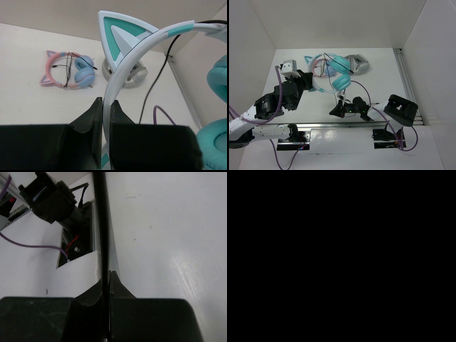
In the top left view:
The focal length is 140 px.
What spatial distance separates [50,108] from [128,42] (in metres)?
0.48

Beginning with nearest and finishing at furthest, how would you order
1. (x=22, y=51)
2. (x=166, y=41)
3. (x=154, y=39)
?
(x=154, y=39)
(x=22, y=51)
(x=166, y=41)

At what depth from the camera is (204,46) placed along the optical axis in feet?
2.63

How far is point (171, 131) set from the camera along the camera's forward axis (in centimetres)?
3.3

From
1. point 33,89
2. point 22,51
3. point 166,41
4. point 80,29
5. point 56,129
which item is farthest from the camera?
point 166,41

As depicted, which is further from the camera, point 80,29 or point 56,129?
point 80,29

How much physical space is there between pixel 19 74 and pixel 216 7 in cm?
98.5

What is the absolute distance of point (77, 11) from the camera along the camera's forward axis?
0.63m

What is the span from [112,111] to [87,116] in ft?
0.07

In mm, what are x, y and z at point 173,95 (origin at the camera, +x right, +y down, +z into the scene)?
(345, 52, 791)

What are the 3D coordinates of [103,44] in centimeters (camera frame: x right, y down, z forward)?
(-0.9, -3.6, 11.9)

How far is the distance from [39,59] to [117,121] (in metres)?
0.63

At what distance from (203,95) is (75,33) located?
79.6 cm

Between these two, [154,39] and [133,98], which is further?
[133,98]

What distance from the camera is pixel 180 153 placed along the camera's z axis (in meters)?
0.03

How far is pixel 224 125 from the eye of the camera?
0.546 ft

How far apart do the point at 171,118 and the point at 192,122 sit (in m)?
0.13

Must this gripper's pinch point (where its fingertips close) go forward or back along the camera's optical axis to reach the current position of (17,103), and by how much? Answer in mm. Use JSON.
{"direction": "forward", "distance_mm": 332}

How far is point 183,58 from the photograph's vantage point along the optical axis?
0.94 m

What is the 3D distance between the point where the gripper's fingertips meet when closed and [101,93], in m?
0.48

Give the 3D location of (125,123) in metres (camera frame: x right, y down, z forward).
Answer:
(0.007, 0.021, 0.080)

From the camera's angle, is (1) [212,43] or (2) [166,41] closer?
(1) [212,43]

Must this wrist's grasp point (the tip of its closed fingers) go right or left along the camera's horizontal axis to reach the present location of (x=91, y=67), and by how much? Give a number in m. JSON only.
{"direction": "left", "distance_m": 0.088}

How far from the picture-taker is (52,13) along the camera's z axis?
626mm

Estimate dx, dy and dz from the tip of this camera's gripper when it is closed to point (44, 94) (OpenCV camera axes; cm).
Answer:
(-26.0, 1.6, 38.2)

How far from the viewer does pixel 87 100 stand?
0.58m

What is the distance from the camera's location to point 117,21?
117 millimetres
